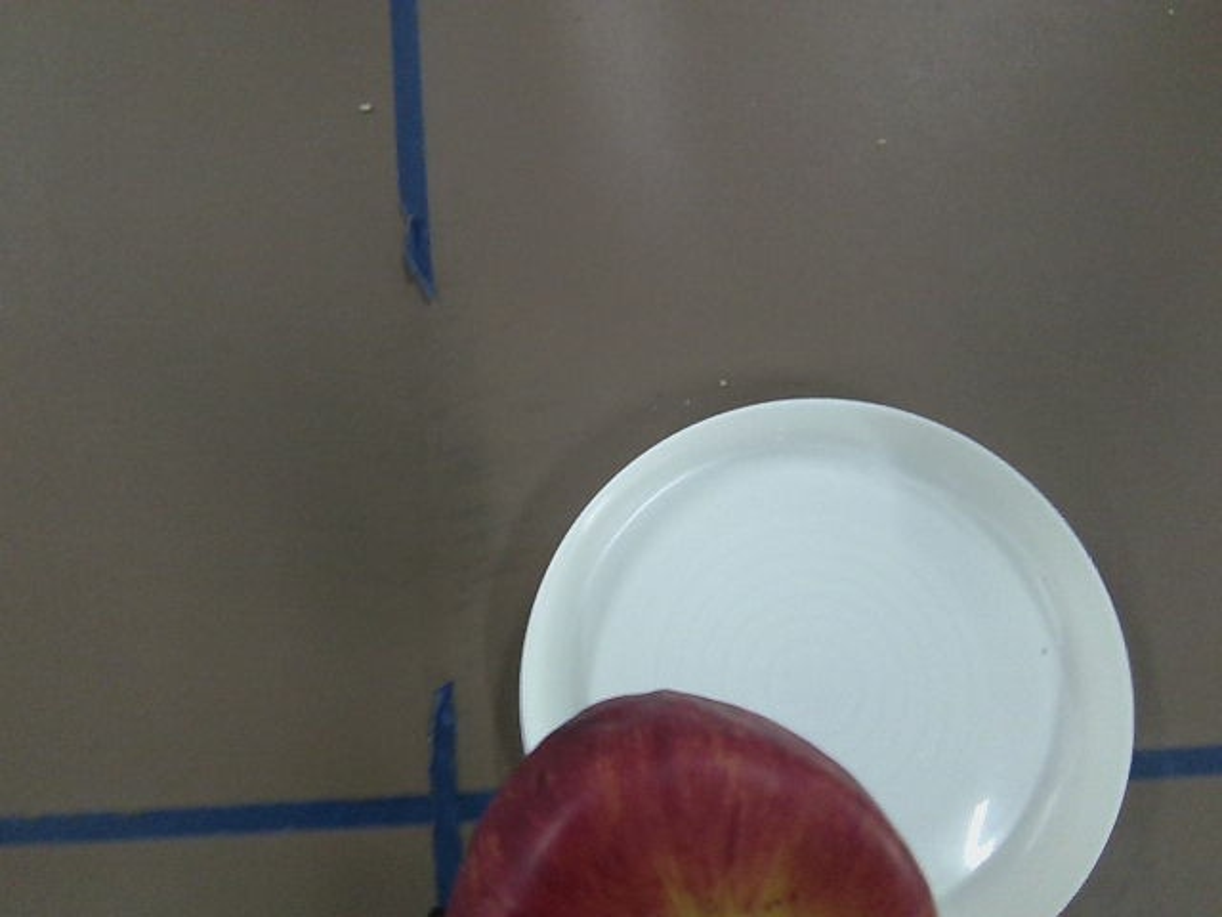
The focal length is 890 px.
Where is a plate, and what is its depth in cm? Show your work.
Pixel: (825, 564)
Opposite edges: (575, 524), (1130, 745)
Span in pixels = sqrt((1130 - 575)**2 + (745 - 524)**2) = 597 px
Physical span ~ 19.4 cm
Distance = focal length * physical span / span in pixels = 890 * 19.4 / 597 = 28.9 cm
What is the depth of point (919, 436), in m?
0.298
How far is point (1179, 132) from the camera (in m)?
0.316
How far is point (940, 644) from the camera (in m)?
0.294
